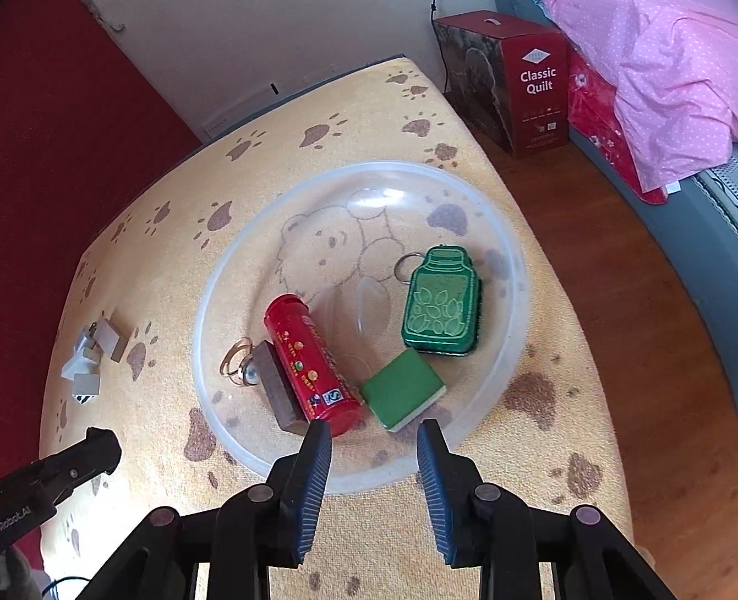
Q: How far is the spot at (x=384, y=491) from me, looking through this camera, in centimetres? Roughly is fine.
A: Somewhere near 17 centimetres.
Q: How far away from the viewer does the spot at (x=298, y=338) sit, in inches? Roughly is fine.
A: Looks like 8 inches.
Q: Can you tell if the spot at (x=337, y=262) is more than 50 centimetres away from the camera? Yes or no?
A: No
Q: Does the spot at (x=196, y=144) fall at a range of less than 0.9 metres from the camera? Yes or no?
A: No
